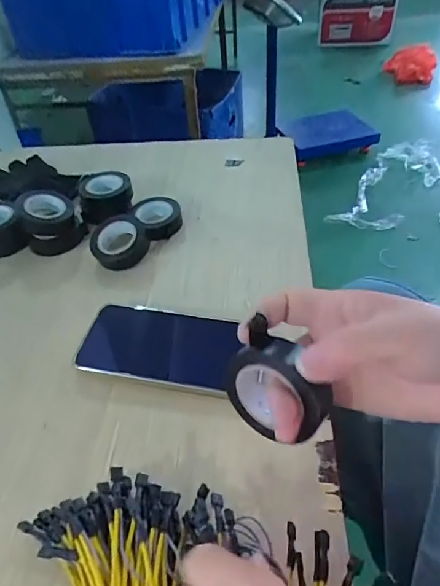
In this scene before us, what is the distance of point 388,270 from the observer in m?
1.530

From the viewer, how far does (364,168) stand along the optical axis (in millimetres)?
2217

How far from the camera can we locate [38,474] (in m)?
0.333

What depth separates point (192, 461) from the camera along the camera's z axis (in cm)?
32.9

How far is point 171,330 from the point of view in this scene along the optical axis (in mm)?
400

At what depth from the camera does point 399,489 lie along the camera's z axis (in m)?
0.356

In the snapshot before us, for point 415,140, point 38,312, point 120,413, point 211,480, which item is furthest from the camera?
point 415,140

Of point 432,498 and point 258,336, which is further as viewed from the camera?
point 432,498

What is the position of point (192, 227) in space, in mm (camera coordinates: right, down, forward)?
(-32, -77, 527)

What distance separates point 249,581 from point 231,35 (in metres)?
2.451

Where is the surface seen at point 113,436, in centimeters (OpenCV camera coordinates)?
(-8.2, 11.1, 34.8)

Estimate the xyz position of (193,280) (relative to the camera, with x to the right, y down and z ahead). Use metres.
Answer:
(-0.028, -0.013, 0.471)

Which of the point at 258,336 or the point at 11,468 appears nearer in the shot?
the point at 258,336

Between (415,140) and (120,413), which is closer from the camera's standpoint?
(120,413)

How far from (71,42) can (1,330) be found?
3.264 ft

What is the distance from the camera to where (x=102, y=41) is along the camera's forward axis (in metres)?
1.086

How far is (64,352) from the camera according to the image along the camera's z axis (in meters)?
0.398

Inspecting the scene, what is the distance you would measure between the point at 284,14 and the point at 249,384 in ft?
6.018

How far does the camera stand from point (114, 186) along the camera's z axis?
55.1 cm

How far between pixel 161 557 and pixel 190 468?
7.0 centimetres

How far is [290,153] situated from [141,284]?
0.945 feet

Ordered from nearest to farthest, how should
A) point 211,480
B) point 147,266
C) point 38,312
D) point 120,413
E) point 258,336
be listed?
point 258,336 → point 211,480 → point 120,413 → point 38,312 → point 147,266

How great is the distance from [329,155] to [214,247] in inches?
70.94
